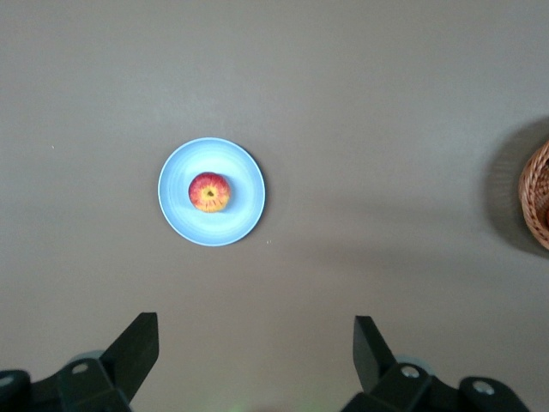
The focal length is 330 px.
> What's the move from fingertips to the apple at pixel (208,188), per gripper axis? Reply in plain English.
The displacement from the fingertips to the apple at pixel (208,188) in the end-effector frame is 10.5 cm to the left, 6.3 cm up and 40.2 cm forward.
